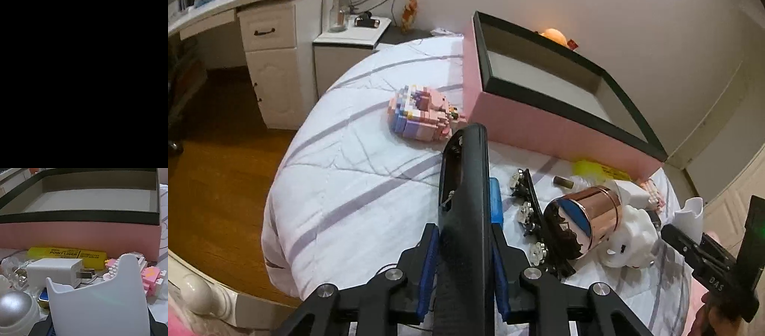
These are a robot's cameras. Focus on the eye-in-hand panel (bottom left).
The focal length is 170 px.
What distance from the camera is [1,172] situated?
0.96 meters

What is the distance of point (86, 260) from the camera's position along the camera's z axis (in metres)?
0.18

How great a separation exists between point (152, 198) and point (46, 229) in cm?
20.3

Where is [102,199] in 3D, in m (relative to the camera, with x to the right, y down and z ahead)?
(0.033, -0.098, 0.313)

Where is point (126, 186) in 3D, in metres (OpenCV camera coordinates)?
(0.087, -0.139, 0.342)

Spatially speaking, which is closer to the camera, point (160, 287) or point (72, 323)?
point (72, 323)

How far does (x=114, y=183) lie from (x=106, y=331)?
13.21 inches

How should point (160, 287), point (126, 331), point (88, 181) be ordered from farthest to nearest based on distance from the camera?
point (88, 181) > point (160, 287) > point (126, 331)

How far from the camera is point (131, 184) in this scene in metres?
0.34

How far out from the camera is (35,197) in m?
0.39

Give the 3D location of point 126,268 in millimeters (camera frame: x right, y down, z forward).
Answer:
(21, 8, 84)

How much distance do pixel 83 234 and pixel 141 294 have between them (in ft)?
0.38

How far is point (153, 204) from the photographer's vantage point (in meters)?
0.27

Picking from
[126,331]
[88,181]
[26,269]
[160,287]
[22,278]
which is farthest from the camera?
[88,181]

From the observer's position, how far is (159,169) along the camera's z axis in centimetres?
107.5

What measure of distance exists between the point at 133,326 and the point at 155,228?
0.342 ft

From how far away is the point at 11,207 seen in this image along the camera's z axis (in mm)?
319

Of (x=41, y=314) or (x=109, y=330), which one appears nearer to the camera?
(x=109, y=330)

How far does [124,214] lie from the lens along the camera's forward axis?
0.16 metres

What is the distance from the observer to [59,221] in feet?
0.61

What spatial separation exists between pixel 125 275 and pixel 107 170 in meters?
0.32

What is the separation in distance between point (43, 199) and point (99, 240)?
242 millimetres

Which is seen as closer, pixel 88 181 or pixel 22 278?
pixel 22 278
